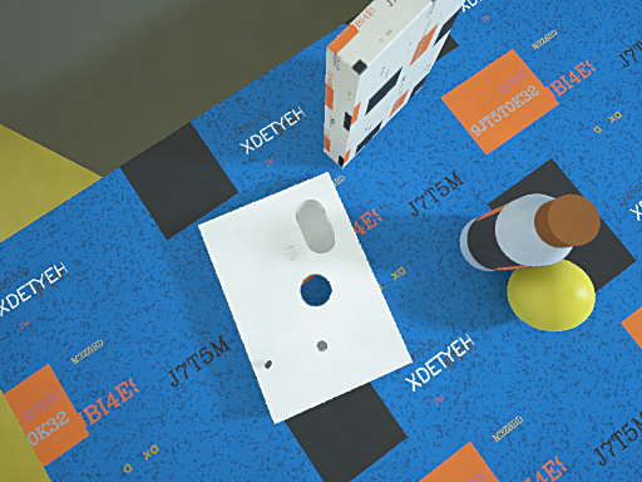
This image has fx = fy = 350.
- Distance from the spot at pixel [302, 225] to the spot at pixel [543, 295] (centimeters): 19 centimeters
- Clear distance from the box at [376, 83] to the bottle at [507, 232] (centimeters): 11 centimeters
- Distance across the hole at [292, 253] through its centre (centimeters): 1 centimeter
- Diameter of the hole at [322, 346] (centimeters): 1 centimeter
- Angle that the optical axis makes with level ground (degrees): 82 deg
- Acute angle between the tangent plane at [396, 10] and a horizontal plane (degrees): 0 deg
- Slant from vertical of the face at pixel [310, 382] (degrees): 90 deg
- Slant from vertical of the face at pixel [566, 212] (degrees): 90 deg
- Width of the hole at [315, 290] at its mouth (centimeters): 3 centimeters
